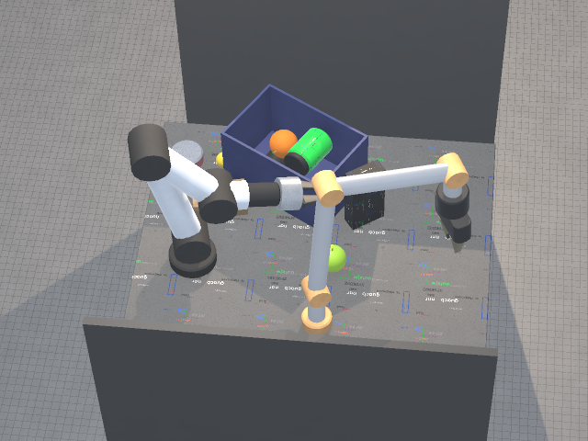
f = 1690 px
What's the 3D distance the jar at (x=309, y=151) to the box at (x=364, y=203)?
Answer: 0.19 m
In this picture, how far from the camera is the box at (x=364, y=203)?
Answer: 4.09 m
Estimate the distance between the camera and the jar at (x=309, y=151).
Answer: 4.11 m
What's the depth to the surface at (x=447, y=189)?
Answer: 3.72 m
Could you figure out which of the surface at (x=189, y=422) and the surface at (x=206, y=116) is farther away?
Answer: the surface at (x=206, y=116)
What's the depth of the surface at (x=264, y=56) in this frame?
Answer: 4.59 m
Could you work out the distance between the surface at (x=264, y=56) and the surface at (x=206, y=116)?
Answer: 0.31 m
